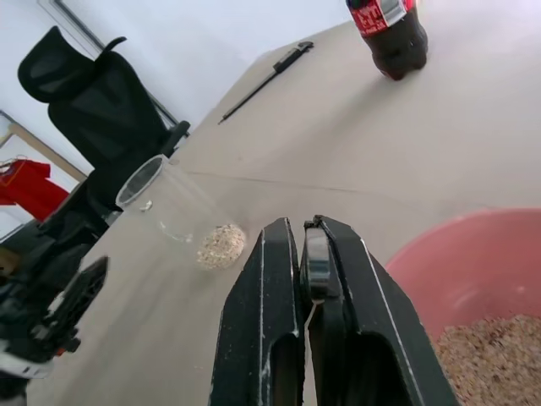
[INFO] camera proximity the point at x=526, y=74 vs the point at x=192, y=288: The point at x=526, y=74.
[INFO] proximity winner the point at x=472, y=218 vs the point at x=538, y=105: The point at x=472, y=218.
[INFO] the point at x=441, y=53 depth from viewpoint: 36.6 centimetres.
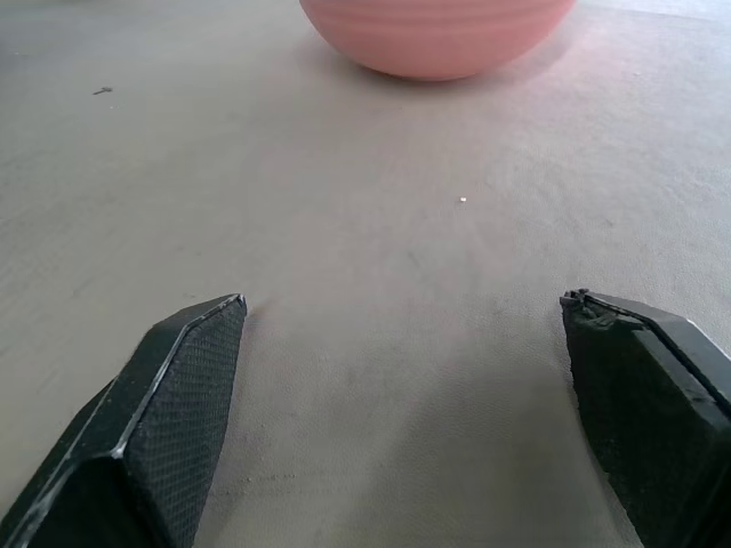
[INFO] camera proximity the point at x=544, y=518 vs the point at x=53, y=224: The point at x=544, y=518.
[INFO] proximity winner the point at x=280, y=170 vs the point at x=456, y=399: The point at x=456, y=399.
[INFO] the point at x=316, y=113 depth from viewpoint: 18.3 centimetres.
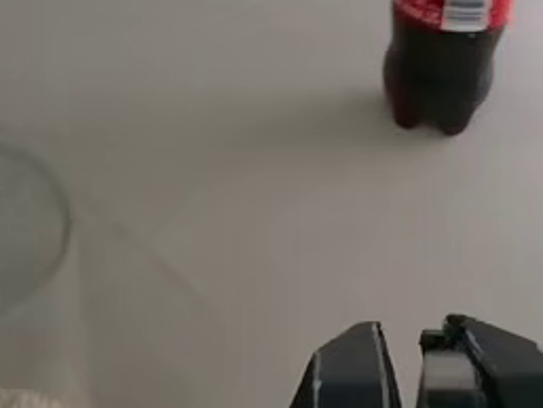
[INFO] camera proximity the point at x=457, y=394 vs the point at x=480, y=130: The point at x=457, y=394.
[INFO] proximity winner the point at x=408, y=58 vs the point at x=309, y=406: The point at x=309, y=406.
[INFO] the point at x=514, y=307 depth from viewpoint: 36.2 centimetres.
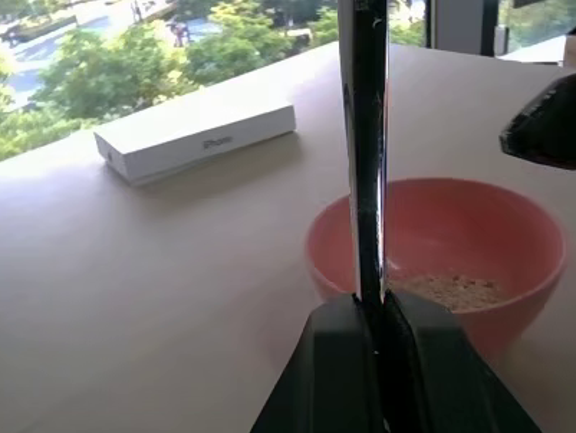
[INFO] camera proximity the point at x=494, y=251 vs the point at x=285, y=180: The point at x=494, y=251.
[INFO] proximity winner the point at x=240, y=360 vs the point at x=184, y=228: The point at x=240, y=360.
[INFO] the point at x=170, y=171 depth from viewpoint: 49.8 centimetres.
